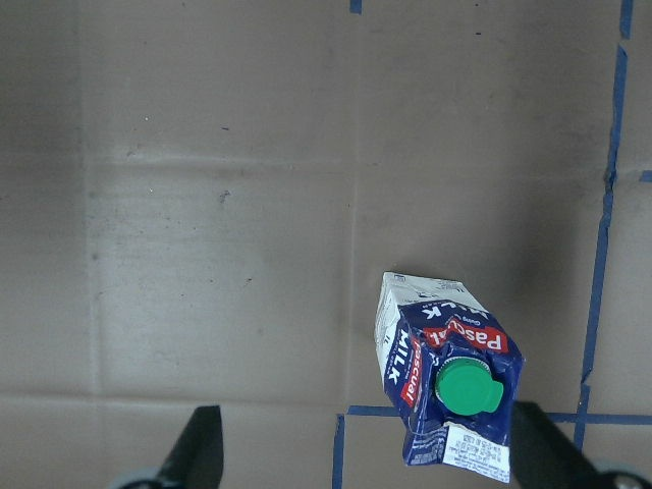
point (428, 375) z distance from camera = 266 mm
measured depth of point (100, 110) = 432 mm
point (92, 378) observed depth = 474 mm
lens-to-point (102, 328) distance = 465 mm
point (455, 180) distance from lens = 434 mm
